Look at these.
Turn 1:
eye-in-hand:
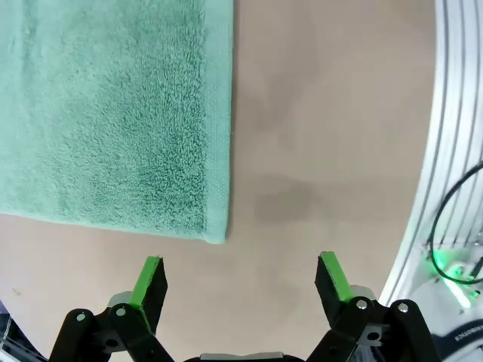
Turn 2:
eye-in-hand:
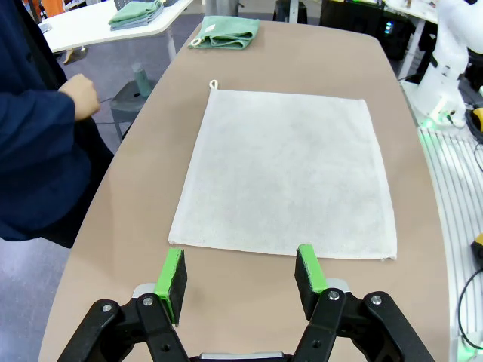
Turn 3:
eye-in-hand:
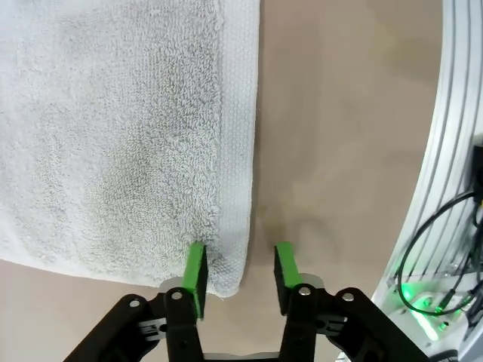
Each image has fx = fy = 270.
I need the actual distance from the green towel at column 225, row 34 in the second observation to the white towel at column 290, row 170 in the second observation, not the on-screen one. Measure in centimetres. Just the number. 46.8
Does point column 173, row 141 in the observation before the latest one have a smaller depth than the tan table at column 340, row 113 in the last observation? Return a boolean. false
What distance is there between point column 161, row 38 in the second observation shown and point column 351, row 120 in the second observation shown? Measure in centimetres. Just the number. 278.5
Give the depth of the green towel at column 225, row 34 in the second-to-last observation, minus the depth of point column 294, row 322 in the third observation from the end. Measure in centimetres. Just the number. 43.1
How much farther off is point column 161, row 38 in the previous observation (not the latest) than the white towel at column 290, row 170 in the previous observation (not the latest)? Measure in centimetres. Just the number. 216.1
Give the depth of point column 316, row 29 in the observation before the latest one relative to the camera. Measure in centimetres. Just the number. 75.2
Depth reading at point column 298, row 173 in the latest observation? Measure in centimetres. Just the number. 14.0
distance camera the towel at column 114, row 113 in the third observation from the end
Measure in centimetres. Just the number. 17.6
